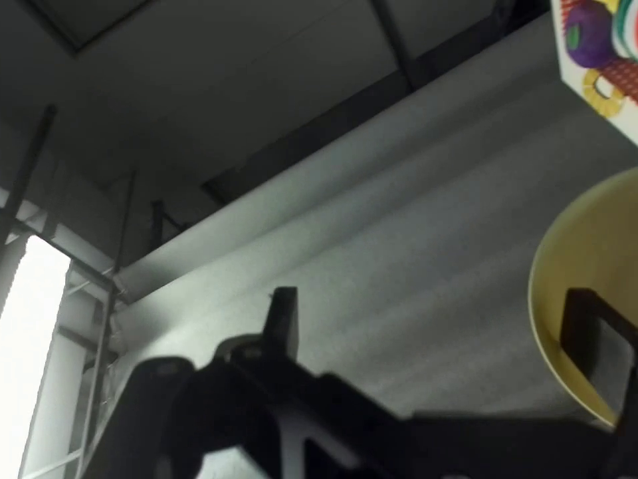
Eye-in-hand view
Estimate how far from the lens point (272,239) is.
1602 mm.
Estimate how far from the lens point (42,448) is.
1715 mm.
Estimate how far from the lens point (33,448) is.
1693 mm.
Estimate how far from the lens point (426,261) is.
1271 mm.
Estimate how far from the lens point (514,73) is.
1417 mm.
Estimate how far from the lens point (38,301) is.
1950 mm.
